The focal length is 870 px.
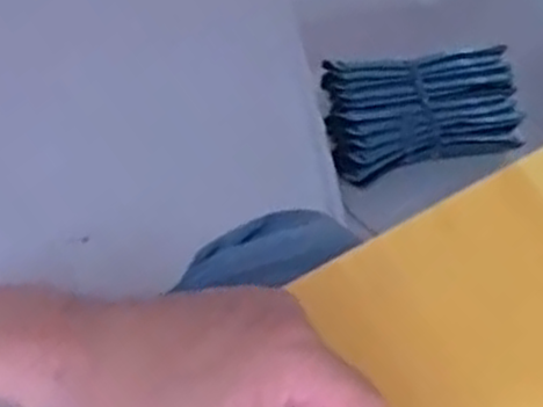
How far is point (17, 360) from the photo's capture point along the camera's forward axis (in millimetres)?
308

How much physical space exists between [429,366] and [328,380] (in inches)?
4.26

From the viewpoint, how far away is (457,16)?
99.4 centimetres

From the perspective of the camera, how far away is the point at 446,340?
1.348 feet

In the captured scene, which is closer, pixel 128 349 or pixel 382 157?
pixel 128 349

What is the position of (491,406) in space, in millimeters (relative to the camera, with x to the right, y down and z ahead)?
(102, 94, 402)

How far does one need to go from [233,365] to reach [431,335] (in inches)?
5.49

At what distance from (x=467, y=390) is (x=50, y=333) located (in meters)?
0.198

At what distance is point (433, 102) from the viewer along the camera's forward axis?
0.965 m

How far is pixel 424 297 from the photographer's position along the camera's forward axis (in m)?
0.418

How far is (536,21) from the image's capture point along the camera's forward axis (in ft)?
3.201

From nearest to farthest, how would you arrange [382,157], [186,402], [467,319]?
[186,402], [467,319], [382,157]

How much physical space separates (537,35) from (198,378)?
787 millimetres

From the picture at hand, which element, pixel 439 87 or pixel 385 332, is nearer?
pixel 385 332

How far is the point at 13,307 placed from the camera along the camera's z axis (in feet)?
1.051

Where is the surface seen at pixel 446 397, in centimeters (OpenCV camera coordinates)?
(8.1, 9.0, 40.5)

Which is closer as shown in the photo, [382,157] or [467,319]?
[467,319]

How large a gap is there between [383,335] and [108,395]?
0.156 m

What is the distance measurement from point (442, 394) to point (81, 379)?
0.586 feet

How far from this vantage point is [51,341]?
31.1cm

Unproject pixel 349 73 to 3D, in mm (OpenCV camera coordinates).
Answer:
(87, -144, 960)

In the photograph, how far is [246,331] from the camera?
0.317 m

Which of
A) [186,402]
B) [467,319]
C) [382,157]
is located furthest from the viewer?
[382,157]
